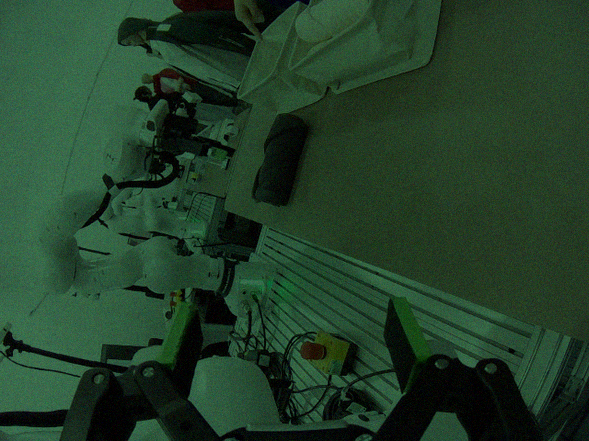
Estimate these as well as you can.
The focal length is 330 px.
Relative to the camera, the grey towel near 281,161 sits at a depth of 71.7 cm.
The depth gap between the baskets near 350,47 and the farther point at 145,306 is 356.8 cm.
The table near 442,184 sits 38.8 cm from the camera.
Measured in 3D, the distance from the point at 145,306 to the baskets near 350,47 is 431.8 cm.
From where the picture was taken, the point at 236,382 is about 29.1 cm away.
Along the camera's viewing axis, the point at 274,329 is 97.5 cm out.
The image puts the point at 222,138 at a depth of 219.8 cm.
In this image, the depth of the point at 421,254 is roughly 39.6 cm.
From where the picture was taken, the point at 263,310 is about 103.7 cm away.
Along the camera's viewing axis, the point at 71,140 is 336.6 cm out.
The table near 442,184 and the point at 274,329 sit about 73.2 cm from each other.
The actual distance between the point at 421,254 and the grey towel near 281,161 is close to 41.2 cm.
